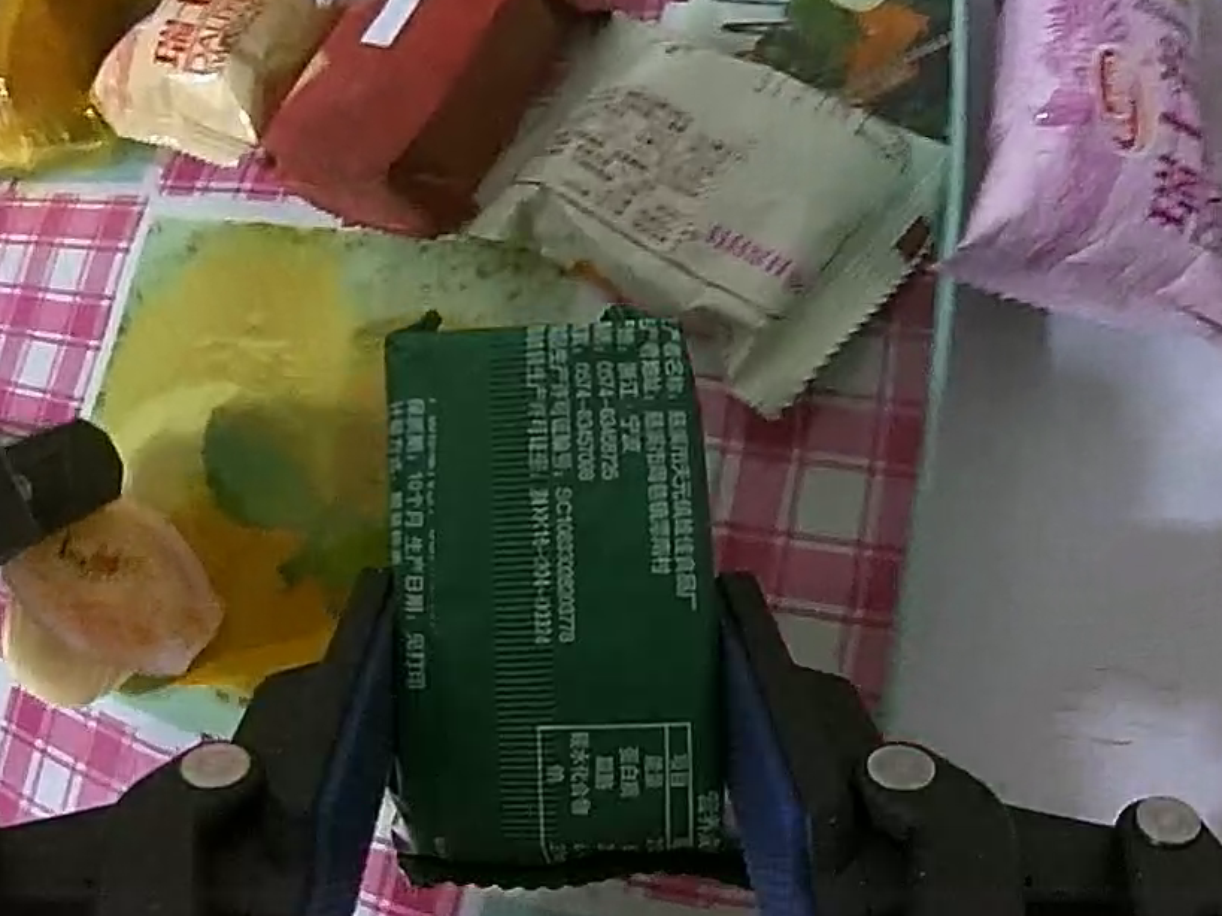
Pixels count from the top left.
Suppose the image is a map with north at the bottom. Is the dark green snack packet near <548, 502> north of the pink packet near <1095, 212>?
yes

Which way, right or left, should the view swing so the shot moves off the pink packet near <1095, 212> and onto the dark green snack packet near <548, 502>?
left

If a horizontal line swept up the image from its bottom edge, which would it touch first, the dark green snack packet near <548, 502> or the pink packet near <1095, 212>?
the dark green snack packet

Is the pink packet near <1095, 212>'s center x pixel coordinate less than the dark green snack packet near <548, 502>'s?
no

